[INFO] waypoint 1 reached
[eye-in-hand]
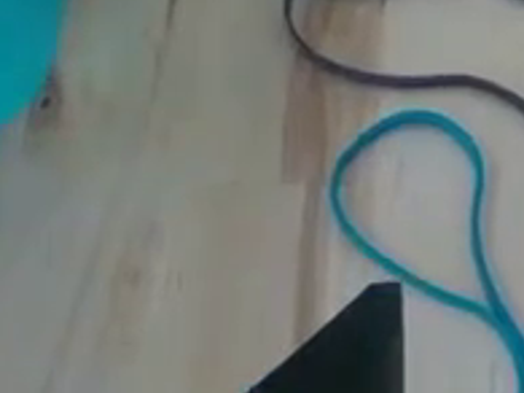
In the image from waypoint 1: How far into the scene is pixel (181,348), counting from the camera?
approx. 20.0 cm

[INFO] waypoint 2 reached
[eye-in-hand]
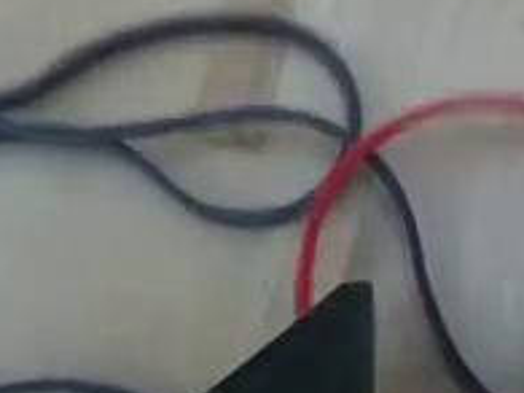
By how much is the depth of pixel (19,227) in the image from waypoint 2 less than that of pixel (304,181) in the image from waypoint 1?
9.0 cm

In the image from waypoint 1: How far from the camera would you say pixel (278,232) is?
approx. 20.6 cm

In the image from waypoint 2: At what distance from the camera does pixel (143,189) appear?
approx. 12.0 cm

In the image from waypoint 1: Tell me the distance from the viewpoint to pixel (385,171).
approx. 20.7 cm

